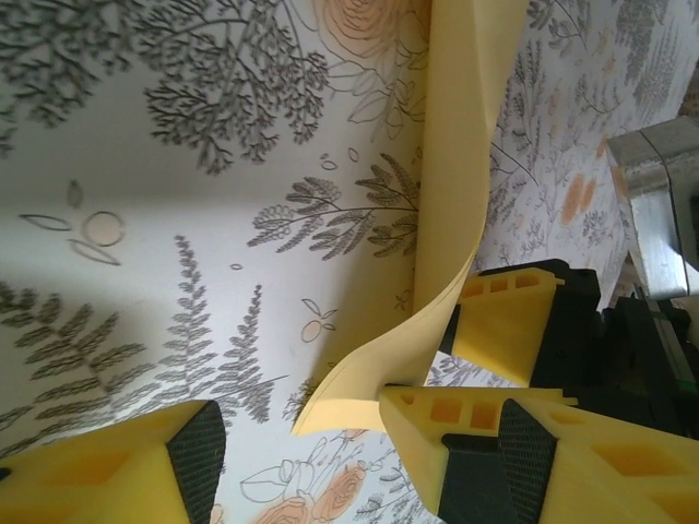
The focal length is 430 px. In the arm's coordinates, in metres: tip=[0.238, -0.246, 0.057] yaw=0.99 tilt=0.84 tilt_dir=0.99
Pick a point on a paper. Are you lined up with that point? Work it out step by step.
Paper: pixel (459, 164)
Spot straight below the gripper: (244, 340)
Error right in the picture: about 0.075 m
Error up in the picture: about 0.039 m
Picture right, in the arm's axes = (cos(yaw), sin(yaw)) = (cos(0.99), sin(0.99)) = (0.549, 0.836)
Picture up, in the arm's axes = (-sin(yaw), cos(yaw)) = (-0.836, 0.549)
Move = error right * picture right + error up * picture up = 0.075 * (0.549, 0.836) + 0.039 * (-0.836, 0.549) = (0.009, 0.084) m
Target = tip + move = (0.238, -0.246) + (0.009, 0.084) = (0.247, -0.162) m
Distance to move = sqrt(0.009^2 + 0.084^2) = 0.084 m
Lined up (within 0.02 m)? 0.084 >= 0.02, so no
